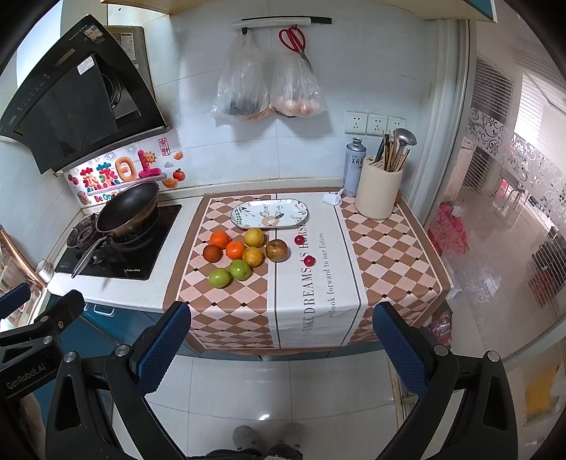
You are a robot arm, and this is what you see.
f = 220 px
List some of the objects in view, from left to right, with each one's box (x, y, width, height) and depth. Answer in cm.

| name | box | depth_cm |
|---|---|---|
| black gas stove | [55, 205, 126, 75] | 68.2 |
| black frying pan | [71, 182, 88, 96] | 75.2 |
| brown round fruit | [202, 244, 20, 19] | 64.1 |
| green fruit | [208, 268, 23, 20] | 57.7 |
| orange fruit | [209, 231, 21, 18] | 67.4 |
| clear plastic bag | [211, 30, 57, 90] | 54.3 |
| orange fruit | [226, 241, 19, 19] | 63.9 |
| green fruit | [229, 259, 22, 22] | 58.8 |
| white patterned tray | [231, 199, 77, 30] | 80.2 |
| yellow fruit | [242, 247, 21, 20] | 61.5 |
| yellow fruit | [244, 228, 20, 19] | 65.8 |
| brown round fruit | [265, 239, 23, 23] | 61.9 |
| clear plastic bag | [270, 50, 57, 67] | 56.3 |
| beige utensil holder | [355, 157, 47, 63] | 67.8 |

